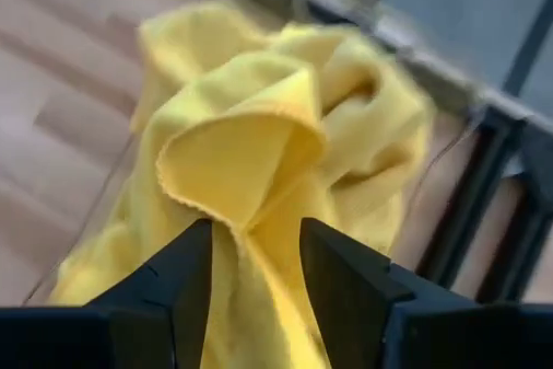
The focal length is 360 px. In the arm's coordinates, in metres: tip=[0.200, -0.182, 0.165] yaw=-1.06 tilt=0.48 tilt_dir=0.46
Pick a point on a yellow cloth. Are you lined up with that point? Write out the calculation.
Yellow cloth: at (240, 161)
Going straight down, the gripper lands at: (236, 222)
Gap right in the image ≈ -0.005 m
Gap up in the image ≈ 0.026 m
Image right, in the arm's axes = (cos(yaw), sin(yaw)) = (cos(-1.06), sin(-1.06)) = (0.489, -0.872)
Image up, in the arm's axes = (-sin(yaw), cos(yaw)) = (0.872, 0.489)
Move = gap right × image right + gap up × image up = -0.005 × (0.489, -0.872) + 0.026 × (0.872, 0.489) = (0.020, 0.017) m
Goal = tip + move = (0.200, -0.182) + (0.020, 0.017) = (0.220, -0.165) m
Distance to move = √(0.020² + 0.017²) = 0.026 m
Lined up (within 0.02 m)? 0.026 ≥ 0.02, so no
